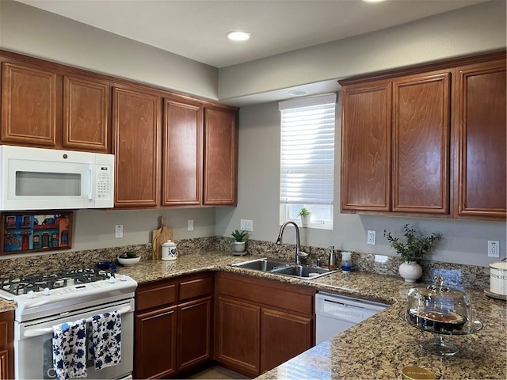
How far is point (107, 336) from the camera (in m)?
2.516
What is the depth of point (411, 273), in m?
2.818
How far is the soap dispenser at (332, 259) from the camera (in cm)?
331.8
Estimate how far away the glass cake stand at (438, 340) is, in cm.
159.1
